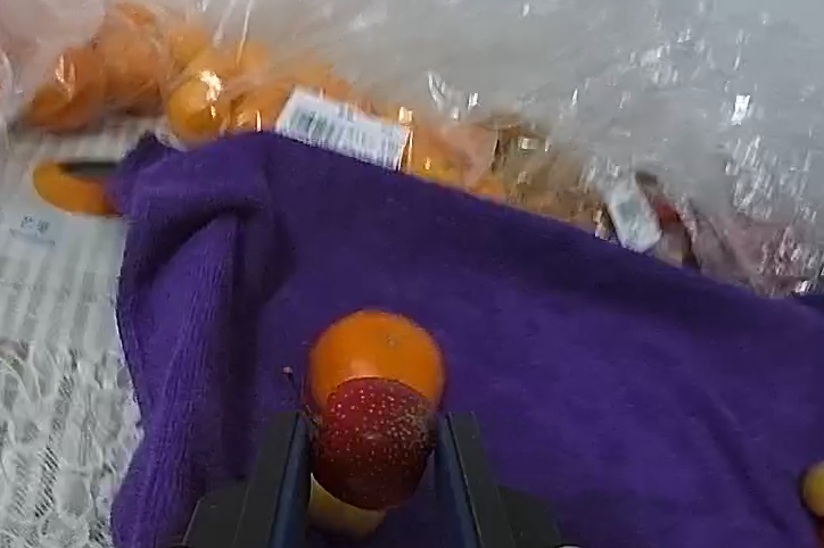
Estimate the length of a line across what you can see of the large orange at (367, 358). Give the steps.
True span ~ 3.9 cm
Edge pixels: (308, 359), (440, 357)
Span in pixels = sqrt((440 - 308)**2 + (359 - 357)**2) = 132 px
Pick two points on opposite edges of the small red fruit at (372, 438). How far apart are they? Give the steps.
True span ~ 2.3 cm
Edge pixels: (367, 508), (377, 378)
Span in pixels = sqrt((377 - 367)**2 + (508 - 378)**2) = 130 px
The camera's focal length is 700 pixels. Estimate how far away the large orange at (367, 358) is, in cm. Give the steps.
Depth = focal length * true span / span in pixels = 700 * 3.9 / 132 = 20.7 cm
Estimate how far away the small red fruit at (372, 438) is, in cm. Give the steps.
Depth = focal length * true span / span in pixels = 700 * 2.3 / 130 = 12.4 cm
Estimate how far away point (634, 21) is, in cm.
37.1
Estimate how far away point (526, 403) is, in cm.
24.6
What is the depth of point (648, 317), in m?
0.31
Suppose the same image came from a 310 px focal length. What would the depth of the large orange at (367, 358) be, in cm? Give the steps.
Depth = focal length * true span / span in pixels = 310 * 3.9 / 132 = 9.2 cm
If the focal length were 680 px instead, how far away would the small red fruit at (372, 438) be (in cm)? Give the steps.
Depth = focal length * true span / span in pixels = 680 * 2.3 / 130 = 12.0 cm
